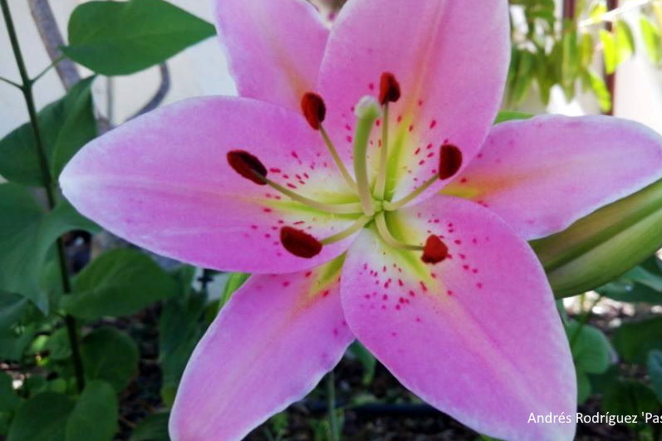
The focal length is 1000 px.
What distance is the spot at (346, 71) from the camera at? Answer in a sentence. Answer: The distance between the lens and the spot at (346, 71) is 373 mm.
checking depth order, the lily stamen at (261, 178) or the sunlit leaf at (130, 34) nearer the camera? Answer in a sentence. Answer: Of the sunlit leaf at (130, 34) and the lily stamen at (261, 178), the one nearer the lens is the lily stamen.
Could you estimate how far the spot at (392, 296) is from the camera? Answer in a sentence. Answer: By my estimate, the spot at (392, 296) is 375 mm from the camera.
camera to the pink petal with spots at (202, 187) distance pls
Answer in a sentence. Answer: The z-distance from the camera to the pink petal with spots at (202, 187) is 371 mm.
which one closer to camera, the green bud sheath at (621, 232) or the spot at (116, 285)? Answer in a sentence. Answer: Between the green bud sheath at (621, 232) and the spot at (116, 285), the one closer to the camera is the green bud sheath at (621, 232).
